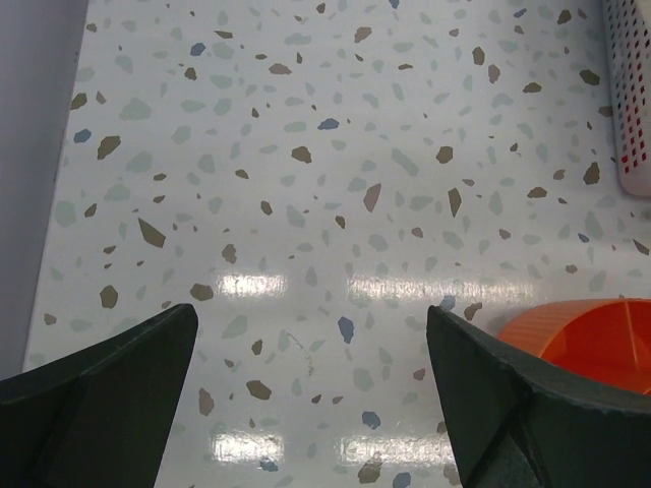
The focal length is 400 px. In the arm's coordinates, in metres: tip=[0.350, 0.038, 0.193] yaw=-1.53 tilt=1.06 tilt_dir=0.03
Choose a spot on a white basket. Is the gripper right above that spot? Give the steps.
White basket: pixel (627, 33)
Where the gripper would land: (314, 325)
Error right in the picture ≈ 0.277 m
Error up in the picture ≈ 0.254 m
Picture right, in the arm's axes = (cos(yaw), sin(yaw)) = (cos(-1.53), sin(-1.53)) = (0.041, -0.999)
Picture up, in the arm's axes = (-sin(yaw), cos(yaw)) = (0.999, 0.041)
Move = error right × picture right + error up × picture up = 0.277 × (0.041, -0.999) + 0.254 × (0.999, 0.041) = (0.265, -0.266) m
Goal = tip + move = (0.350, 0.038) + (0.265, -0.266) = (0.615, -0.228) m
Length of the move = √(0.265² + (-0.266)²) = 0.375 m
Lined up (within 0.02 m)? 0.375 ≥ 0.02, so no
